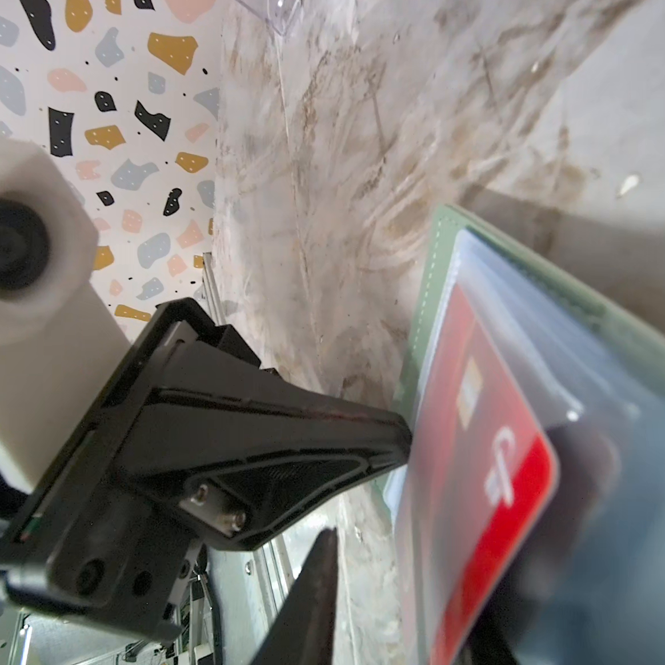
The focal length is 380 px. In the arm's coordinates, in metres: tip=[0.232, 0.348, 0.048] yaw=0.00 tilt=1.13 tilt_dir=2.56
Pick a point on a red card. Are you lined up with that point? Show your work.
Red card: pixel (449, 540)
Going straight down, the gripper lands at: (467, 520)
Gap right in the image ≈ 0.020 m (measured parallel to the ground, though from here the point appears left of the landing spot)
Gap up in the image ≈ 0.008 m (measured parallel to the ground, though from here the point appears below the landing spot)
Image right, in the arm's axes = (cos(yaw), sin(yaw)) = (cos(0.00), sin(0.00)) = (1.000, 0.000)
Image up, in the arm's axes = (-sin(yaw), cos(yaw)) = (0.000, 1.000)
Move = gap right * image right + gap up * image up = 0.020 * (1.000, 0.000) + 0.008 * (0.000, 1.000) = (0.020, 0.008) m
Target = tip + move = (0.232, 0.348) + (0.020, 0.008) = (0.252, 0.356) m
Distance to move = sqrt(0.020^2 + 0.008^2) = 0.022 m
Lined up (within 0.02 m)? 0.022 >= 0.02, so no
